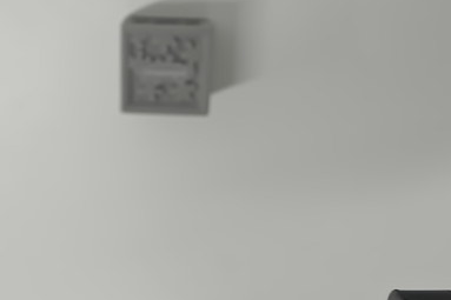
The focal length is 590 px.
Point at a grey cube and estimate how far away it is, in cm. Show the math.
Location: (165, 50)
Opposite edges: (123, 63), (210, 66)
Apparent size = sqrt((210 - 123)**2 + (66 - 63)**2) = 87 px
Real size ~ 5.2 cm
Depth = focal length * real size / apparent size = 590 * 5.2 / 87 = 35.3 cm
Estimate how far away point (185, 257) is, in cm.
44.6
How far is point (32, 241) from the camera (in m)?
0.444
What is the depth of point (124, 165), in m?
0.426
